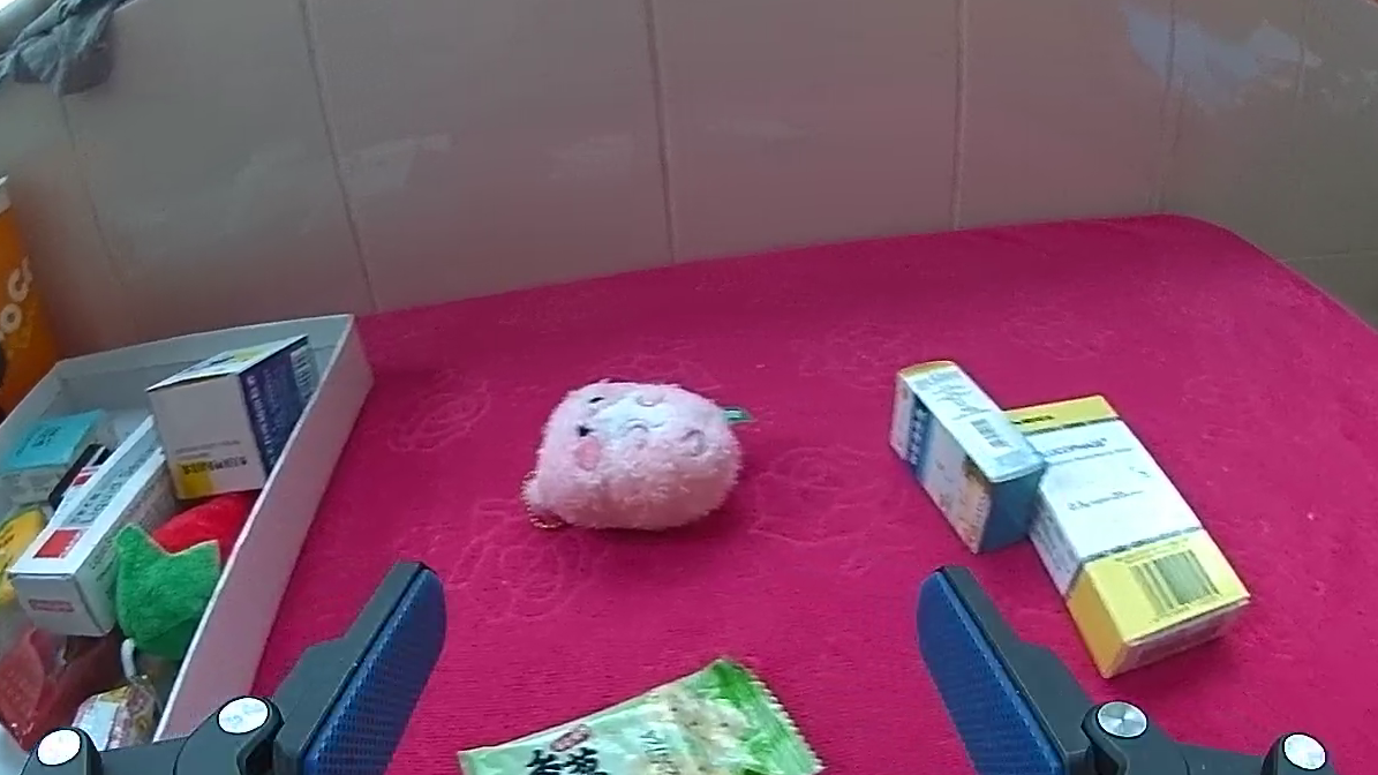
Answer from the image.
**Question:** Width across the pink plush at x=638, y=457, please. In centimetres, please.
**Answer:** 7.2 centimetres

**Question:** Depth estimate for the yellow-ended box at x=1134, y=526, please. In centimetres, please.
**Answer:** 20.3 centimetres

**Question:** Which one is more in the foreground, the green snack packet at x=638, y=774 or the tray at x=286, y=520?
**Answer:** The green snack packet

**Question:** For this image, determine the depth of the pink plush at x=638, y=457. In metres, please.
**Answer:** 0.237 metres

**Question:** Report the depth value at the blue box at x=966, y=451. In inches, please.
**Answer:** 8.9 inches

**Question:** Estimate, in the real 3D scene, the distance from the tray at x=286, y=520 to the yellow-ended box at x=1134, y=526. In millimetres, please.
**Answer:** 312 millimetres

